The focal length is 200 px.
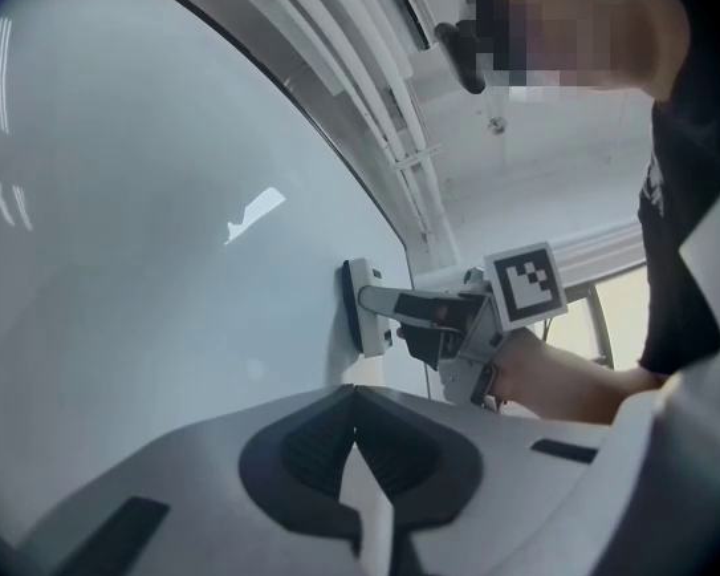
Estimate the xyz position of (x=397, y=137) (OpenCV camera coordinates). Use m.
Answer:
(0.268, -1.067, 1.211)

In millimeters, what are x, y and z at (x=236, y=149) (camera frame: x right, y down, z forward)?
(-104, -118, 133)

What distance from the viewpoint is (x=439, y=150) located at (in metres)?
1.293

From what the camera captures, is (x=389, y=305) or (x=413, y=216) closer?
(x=389, y=305)

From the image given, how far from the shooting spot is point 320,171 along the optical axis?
0.254 meters

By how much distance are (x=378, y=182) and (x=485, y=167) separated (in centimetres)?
143.4

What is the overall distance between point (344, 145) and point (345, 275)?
5.047ft

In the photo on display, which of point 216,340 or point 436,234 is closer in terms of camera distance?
point 216,340

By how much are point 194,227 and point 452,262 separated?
200.3 cm

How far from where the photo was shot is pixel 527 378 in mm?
141

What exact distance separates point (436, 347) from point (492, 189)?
2758mm

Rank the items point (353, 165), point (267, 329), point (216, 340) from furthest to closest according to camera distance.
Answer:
point (353, 165)
point (267, 329)
point (216, 340)

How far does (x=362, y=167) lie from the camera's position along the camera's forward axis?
5.103 ft

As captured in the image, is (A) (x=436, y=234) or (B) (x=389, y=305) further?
(A) (x=436, y=234)

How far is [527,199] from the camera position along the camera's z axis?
186.1 cm

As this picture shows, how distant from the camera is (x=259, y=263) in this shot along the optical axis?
13.8cm

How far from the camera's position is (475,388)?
0.528 ft

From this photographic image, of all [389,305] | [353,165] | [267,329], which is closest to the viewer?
[267,329]

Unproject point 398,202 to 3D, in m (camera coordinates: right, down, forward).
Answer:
(0.489, -1.082, 2.393)

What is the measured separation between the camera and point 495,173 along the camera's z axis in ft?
6.867

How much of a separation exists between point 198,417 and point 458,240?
239.7cm

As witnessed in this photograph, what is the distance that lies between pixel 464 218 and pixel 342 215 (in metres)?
2.334

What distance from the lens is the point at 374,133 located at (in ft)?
3.797
